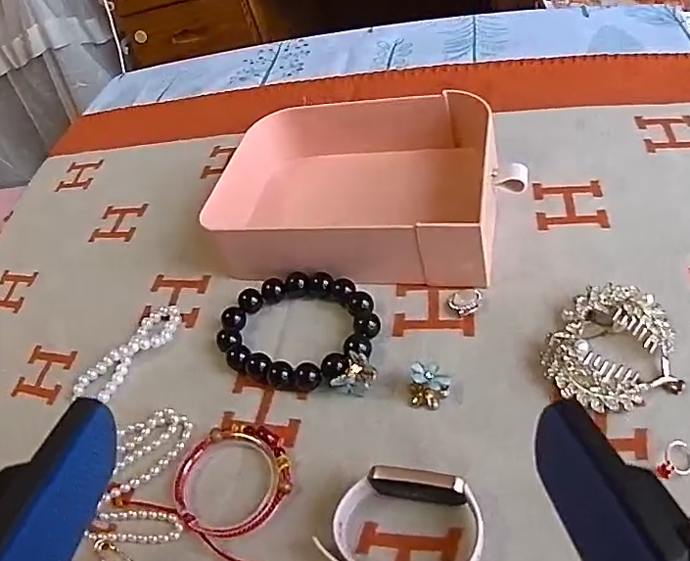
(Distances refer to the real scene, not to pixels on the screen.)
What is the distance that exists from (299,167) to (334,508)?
0.27 meters

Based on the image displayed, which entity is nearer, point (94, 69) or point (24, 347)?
point (24, 347)

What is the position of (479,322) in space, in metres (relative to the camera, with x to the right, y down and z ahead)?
(0.074, 0.024, 0.323)

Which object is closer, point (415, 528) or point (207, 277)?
point (415, 528)

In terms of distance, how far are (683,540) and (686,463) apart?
0.680 ft

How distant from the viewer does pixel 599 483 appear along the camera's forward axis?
0.283 feet

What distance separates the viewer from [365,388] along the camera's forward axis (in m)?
0.31

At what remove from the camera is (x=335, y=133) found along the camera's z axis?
438mm

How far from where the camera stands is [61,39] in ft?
4.00

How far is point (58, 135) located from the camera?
1.43 metres

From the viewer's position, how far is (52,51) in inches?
48.19

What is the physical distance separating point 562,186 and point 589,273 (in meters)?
0.08

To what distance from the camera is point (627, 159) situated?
14.74 inches

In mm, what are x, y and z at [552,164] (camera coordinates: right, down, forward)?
(144, -78, 391)

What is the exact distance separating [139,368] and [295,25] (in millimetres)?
1125

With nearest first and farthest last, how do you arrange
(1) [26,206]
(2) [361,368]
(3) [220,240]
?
(2) [361,368], (3) [220,240], (1) [26,206]

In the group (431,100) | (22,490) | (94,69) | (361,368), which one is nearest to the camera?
(22,490)

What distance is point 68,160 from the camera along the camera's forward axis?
575 millimetres

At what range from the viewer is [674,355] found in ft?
0.90

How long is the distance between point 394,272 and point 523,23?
342mm

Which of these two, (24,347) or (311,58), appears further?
(311,58)

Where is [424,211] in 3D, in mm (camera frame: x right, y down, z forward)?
(52, -44, 388)

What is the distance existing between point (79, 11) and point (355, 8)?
671mm
